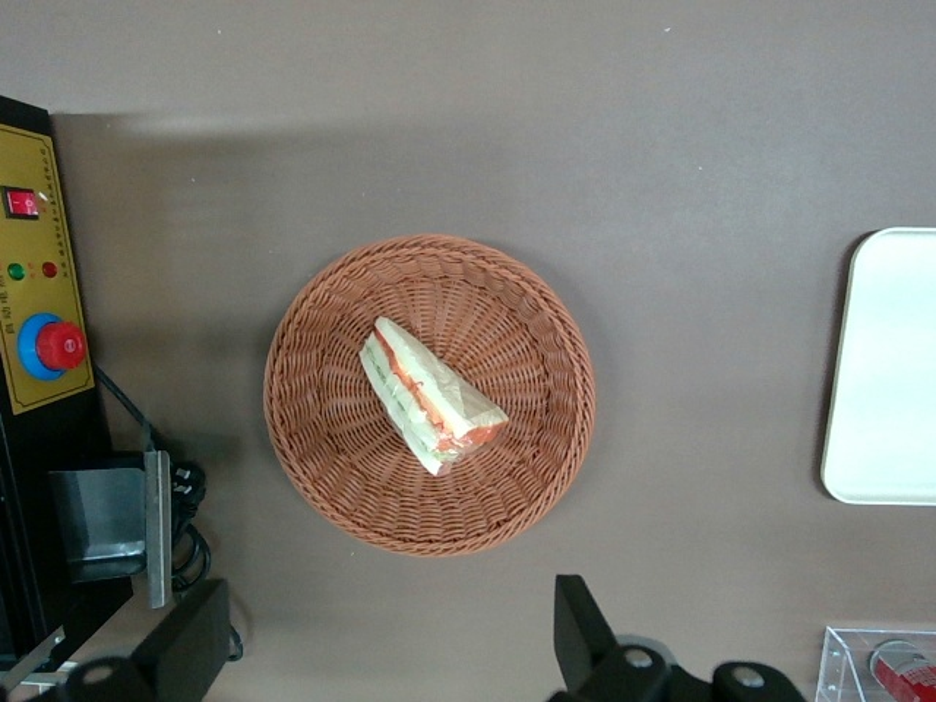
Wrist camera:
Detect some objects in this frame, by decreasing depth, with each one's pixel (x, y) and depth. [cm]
- clear acrylic box: [844, 673]; 59.8 cm
- white tray: [881, 443]; 54.9 cm
- brown wicker basket: [487, 315]; 52.5 cm
- black yellow control box: [51, 413]; 49.1 cm
- wrapped sandwich: [440, 417]; 43.6 cm

